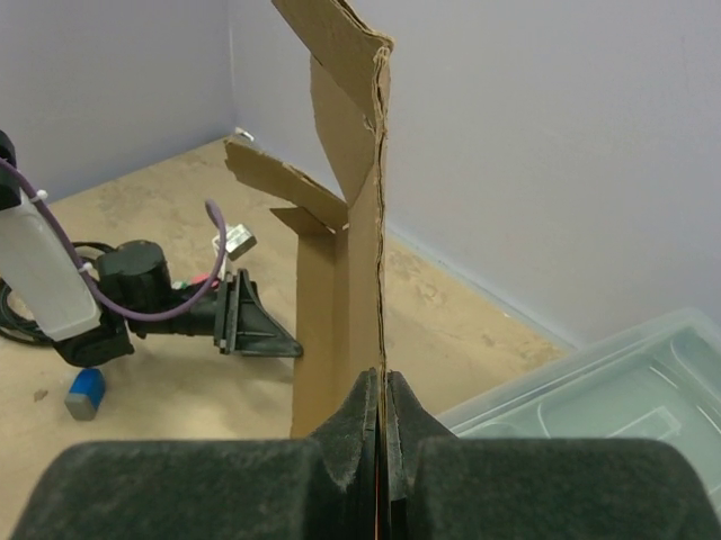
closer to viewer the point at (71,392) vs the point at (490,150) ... the point at (71,392)
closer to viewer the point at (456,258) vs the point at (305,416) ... the point at (305,416)
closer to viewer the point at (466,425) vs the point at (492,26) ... the point at (466,425)
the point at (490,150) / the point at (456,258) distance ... 8 inches
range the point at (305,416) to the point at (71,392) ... 11 inches
